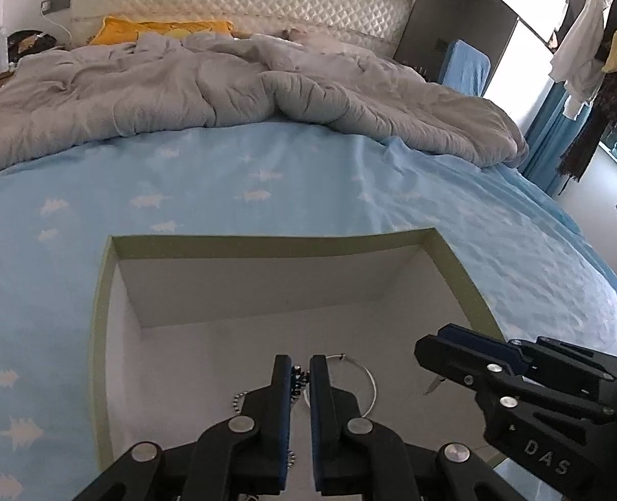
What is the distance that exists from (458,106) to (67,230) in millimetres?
1001

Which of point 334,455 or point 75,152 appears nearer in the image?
point 334,455

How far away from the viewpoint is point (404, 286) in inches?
10.90

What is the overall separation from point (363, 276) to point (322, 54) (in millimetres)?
1093

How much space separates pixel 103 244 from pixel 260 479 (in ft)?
0.996

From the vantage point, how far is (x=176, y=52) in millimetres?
608

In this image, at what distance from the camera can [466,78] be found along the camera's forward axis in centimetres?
132.7

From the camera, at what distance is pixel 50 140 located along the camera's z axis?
13.07 inches

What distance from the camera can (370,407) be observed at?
23.2cm

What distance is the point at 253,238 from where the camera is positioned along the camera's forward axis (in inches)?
7.19

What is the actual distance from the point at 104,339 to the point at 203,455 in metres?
0.105

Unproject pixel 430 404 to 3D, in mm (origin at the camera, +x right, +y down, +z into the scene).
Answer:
(109, 132, 237)

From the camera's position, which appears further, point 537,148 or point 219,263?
point 537,148

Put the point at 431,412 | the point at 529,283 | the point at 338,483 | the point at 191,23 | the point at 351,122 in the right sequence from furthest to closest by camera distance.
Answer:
the point at 191,23
the point at 351,122
the point at 529,283
the point at 431,412
the point at 338,483

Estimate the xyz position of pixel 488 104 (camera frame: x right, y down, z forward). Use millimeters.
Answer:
(553, -466, 785)

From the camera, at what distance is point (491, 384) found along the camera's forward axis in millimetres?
107

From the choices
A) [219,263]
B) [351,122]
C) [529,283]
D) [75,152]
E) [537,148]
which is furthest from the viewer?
[537,148]

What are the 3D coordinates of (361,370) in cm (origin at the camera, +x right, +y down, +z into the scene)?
(4.7, 10.3, 25.5)

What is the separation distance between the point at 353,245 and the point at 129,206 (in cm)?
26.7

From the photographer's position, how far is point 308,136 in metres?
0.541

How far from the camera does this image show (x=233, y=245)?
0.601 feet

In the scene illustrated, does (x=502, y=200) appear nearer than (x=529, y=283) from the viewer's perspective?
No

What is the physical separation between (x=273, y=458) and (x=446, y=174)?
657 millimetres
